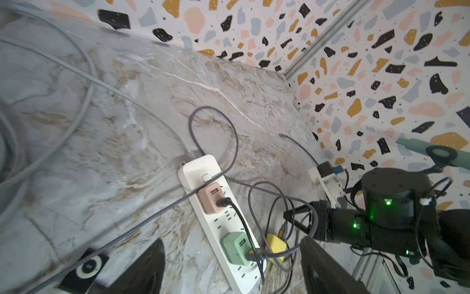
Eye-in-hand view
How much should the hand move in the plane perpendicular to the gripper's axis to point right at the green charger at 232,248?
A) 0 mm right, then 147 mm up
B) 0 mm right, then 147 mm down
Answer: B
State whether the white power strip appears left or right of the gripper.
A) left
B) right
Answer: A
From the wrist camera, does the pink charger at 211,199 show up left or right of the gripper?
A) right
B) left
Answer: B
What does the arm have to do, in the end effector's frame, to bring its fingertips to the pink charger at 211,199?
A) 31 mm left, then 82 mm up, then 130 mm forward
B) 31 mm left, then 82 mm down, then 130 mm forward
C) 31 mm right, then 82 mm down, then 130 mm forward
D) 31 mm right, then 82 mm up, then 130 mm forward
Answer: B
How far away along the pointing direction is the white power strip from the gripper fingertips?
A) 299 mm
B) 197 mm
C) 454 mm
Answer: B
